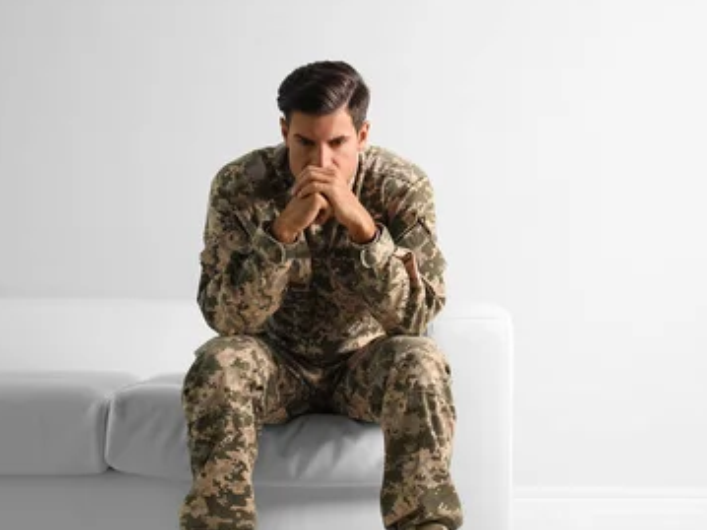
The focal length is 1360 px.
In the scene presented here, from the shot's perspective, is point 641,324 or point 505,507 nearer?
point 505,507

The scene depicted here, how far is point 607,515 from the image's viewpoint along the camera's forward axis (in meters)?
3.37

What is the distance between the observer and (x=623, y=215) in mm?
3414

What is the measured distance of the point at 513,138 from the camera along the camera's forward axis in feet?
11.3

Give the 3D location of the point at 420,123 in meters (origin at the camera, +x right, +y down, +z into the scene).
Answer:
(0.17, -0.36, 3.45)

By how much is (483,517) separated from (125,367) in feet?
3.28

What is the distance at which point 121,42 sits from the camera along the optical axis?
11.4 ft

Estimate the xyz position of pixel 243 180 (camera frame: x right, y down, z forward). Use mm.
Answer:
(-191, -147, 2372)

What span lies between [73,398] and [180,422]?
0.20 metres

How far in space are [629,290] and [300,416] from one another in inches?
50.9

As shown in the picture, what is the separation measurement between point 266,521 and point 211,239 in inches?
20.3

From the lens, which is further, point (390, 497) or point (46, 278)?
point (46, 278)

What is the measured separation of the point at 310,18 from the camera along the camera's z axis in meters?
3.47

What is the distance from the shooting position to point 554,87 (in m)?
3.44

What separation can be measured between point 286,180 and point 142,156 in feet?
3.80

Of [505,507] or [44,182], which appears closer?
[505,507]

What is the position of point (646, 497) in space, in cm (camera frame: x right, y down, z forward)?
(74, 59, 338)

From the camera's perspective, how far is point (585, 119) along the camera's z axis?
11.3 ft

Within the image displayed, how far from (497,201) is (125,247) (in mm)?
951

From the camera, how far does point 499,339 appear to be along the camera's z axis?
2.48m

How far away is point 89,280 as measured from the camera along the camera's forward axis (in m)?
3.47
